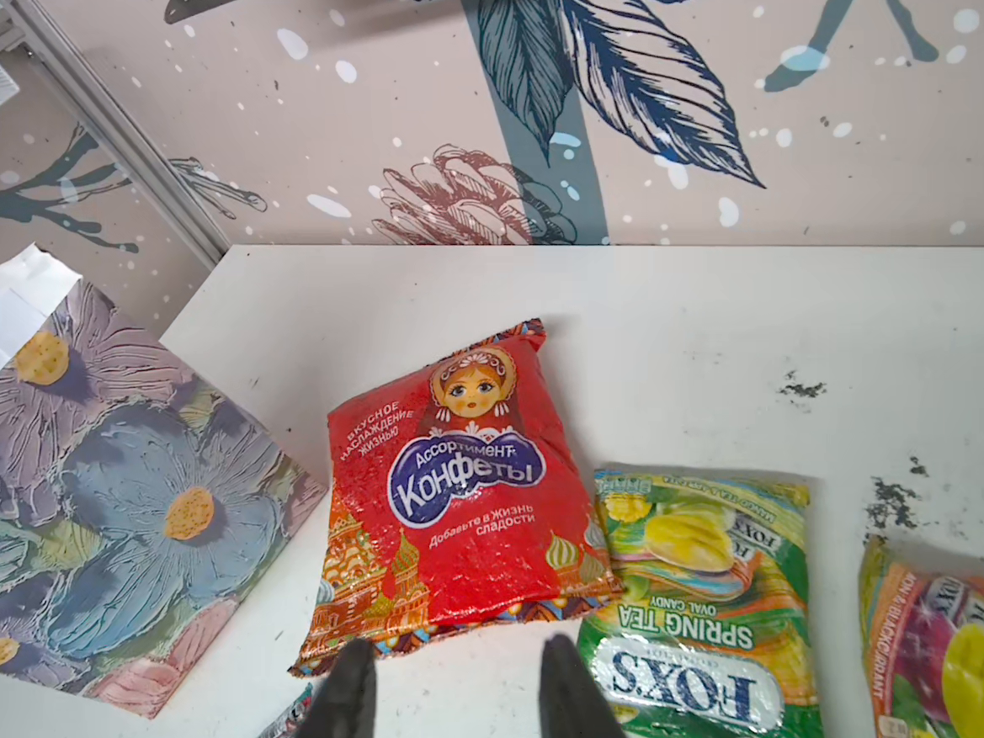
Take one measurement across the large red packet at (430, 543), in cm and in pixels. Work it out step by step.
Real span ≈ 19.1 cm
Edge pixels: (384, 385), (456, 631)
Apparent span = √((456 − 384)² + (631 − 385)²) = 256 px
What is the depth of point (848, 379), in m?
0.406
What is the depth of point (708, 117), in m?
0.466
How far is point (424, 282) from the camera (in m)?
0.654
